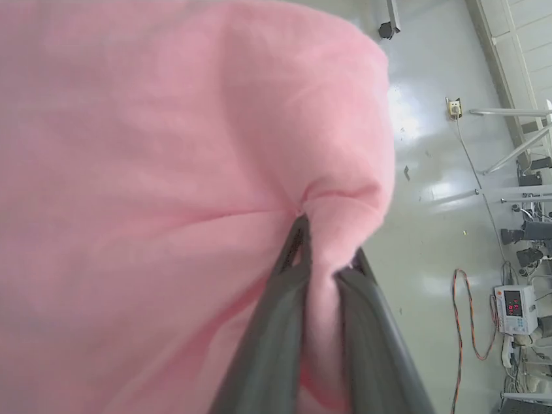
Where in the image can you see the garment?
[121, 191]

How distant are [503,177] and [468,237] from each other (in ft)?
3.22

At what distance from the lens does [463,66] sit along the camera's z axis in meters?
2.01

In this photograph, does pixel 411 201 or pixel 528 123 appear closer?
pixel 411 201

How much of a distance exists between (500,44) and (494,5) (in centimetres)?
32.5

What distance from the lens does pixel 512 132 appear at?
8.652 feet

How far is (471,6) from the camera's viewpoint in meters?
2.37

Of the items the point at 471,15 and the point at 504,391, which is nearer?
the point at 504,391

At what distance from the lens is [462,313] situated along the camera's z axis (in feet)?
4.75

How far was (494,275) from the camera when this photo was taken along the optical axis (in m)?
1.81

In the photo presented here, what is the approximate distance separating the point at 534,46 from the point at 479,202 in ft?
5.86

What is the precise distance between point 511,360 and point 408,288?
1.17 m

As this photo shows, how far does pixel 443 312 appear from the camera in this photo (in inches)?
52.27

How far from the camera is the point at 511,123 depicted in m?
2.62

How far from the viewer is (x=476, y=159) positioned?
1.91 m

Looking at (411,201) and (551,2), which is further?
(551,2)

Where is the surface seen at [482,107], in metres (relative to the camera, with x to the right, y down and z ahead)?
(1.488, -0.719, 2.151)

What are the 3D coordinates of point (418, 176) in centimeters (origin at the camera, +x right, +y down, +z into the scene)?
(62.9, -13.4, 136.3)
